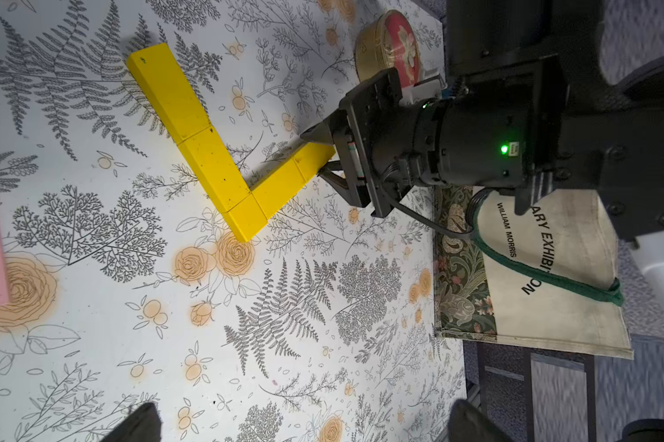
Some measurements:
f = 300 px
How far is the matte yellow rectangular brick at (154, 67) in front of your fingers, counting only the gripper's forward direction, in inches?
7.0
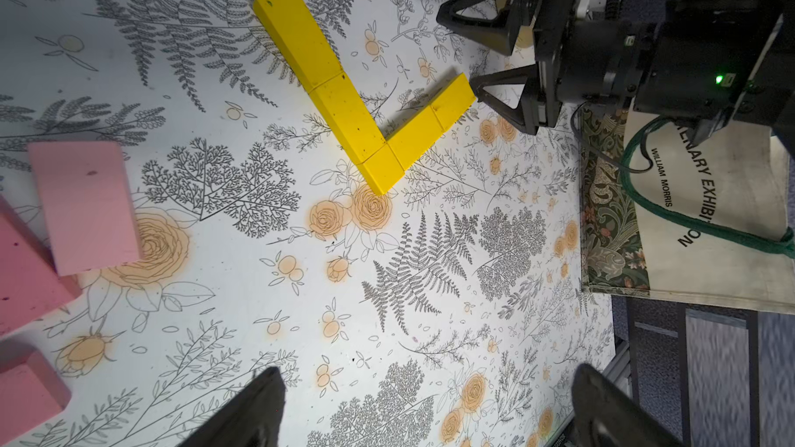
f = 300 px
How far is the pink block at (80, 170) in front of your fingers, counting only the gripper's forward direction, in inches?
2.9
